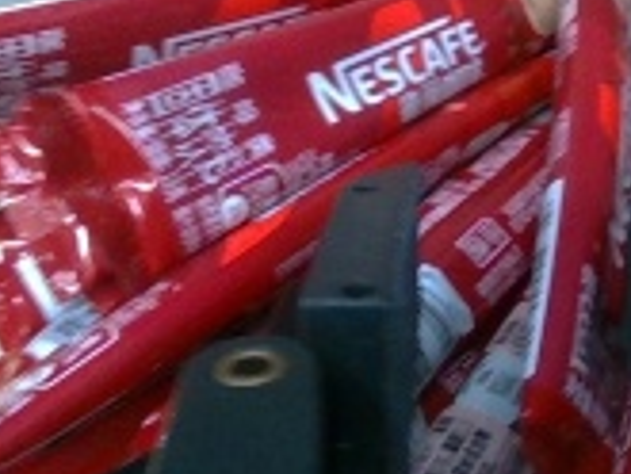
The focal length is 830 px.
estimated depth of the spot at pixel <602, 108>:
0.117 meters
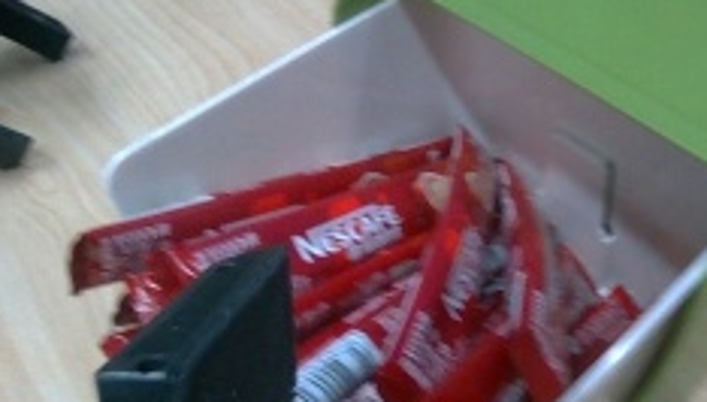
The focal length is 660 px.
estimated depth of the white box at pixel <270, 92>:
0.209 meters
